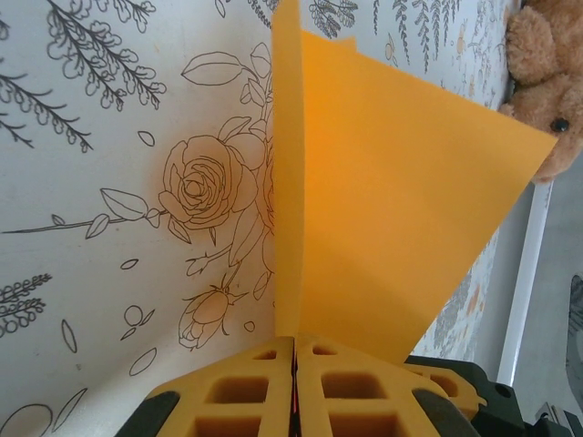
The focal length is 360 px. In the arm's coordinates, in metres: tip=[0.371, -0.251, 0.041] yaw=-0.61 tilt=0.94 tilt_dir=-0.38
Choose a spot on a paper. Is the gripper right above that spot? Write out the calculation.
Paper: pixel (387, 158)
Where the gripper would land: (217, 317)
Gap right in the image: about 0.041 m
Gap up in the image: about 0.047 m
Image right, in the arm's axes = (cos(yaw), sin(yaw)) = (cos(-0.61), sin(-0.61)) = (0.820, -0.573)
Image up, in the arm's axes = (-sin(yaw), cos(yaw)) = (0.573, 0.820)
Move = gap right * image right + gap up * image up = 0.041 * (0.820, -0.573) + 0.047 * (0.573, 0.820) = (0.061, 0.015) m
Target = tip + move = (0.371, -0.251) + (0.061, 0.015) = (0.432, -0.236) m
Distance to move = sqrt(0.061^2 + 0.015^2) = 0.063 m
Lined up (within 0.02 m)? 0.063 >= 0.02, so no
